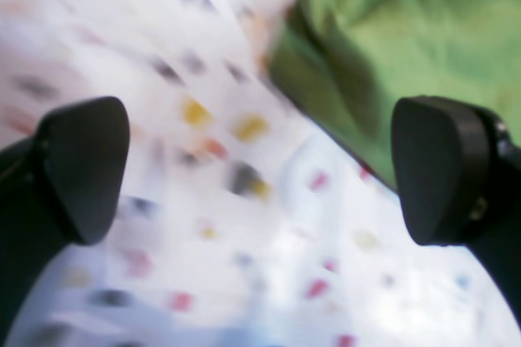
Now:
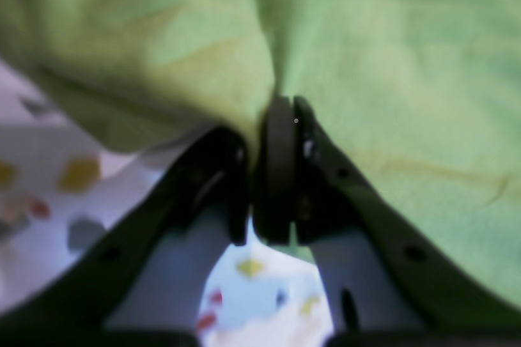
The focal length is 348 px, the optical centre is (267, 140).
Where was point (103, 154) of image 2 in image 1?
[277, 118]
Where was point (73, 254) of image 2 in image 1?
[233, 193]
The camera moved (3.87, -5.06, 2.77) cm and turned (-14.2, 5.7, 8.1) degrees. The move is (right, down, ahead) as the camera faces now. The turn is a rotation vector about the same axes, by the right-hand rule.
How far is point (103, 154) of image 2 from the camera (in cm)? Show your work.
Same point in image 1: (277, 118)
Lens distortion: small
With the camera's turn undone = (277, 118) rotated by (14.2, -5.7, -8.1) degrees = (232, 29)
Disparity in x = 232 - 103 = 129 px
Pixels from centre = 232 - 267 = -35 px
Depth = (focal length * move right - pixels from centre * move ahead) / disparity = (348 * 3.87 - (-35) * 2.77) / 129 = (1346.76 - (-96.95)) / 129 = 1443.71 / 129 = 11.2 cm
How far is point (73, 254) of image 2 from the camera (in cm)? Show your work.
Same point in image 1: (233, 193)
Lens distortion: small
With the camera's turn undone = (233, 193) rotated by (14.2, -5.7, -8.1) degrees = (200, 113)
Disparity in y = 113 - 254 = -141 px
Pixels from centre = 113 - 140 = -27 px
Depth = (focal length * move down - pixels from centre * move ahead) / disparity = (348 * (-5.06) - (-27) * 2.77) / (-141) = (-1760.88 - (-74.79)) / (-141) = -1686.09 / (-141) = 12.0 cm
